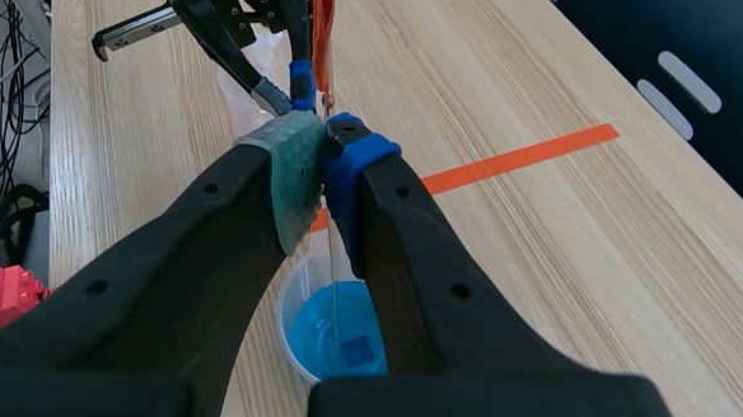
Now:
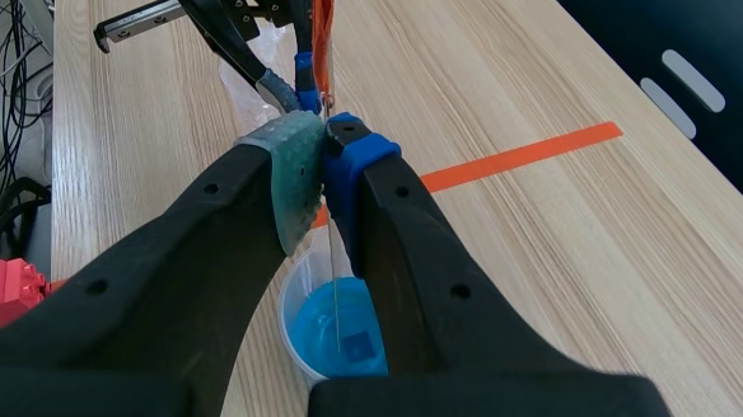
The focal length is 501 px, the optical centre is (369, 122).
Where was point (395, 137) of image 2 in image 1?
[394, 139]
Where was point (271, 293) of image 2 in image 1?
[270, 296]
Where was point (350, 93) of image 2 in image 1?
[348, 97]
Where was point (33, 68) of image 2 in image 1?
[31, 74]
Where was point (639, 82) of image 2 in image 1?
[635, 83]
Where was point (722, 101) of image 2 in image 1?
[718, 102]
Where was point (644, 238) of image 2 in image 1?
[642, 239]
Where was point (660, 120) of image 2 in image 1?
[657, 121]
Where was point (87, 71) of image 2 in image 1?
[84, 78]
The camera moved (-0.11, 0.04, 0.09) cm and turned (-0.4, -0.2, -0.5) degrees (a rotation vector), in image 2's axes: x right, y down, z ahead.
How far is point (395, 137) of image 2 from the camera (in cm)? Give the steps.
Same point in image 1: (394, 139)
Lens distortion: small
Without the rotation = (394, 139) rotated by (0.4, 0.2, 0.5) degrees = (396, 136)
Disparity in x = 396 − 395 = 1 px, too small to triangulate
Depth ≈ 49.5 cm
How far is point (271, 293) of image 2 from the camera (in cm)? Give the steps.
Same point in image 1: (270, 296)
Lens distortion: small
Without the rotation = (270, 296) rotated by (0.4, 0.2, 0.5) degrees = (271, 291)
Disparity in y = 291 − 293 = -2 px, too small to triangulate
Depth ≈ 39.0 cm
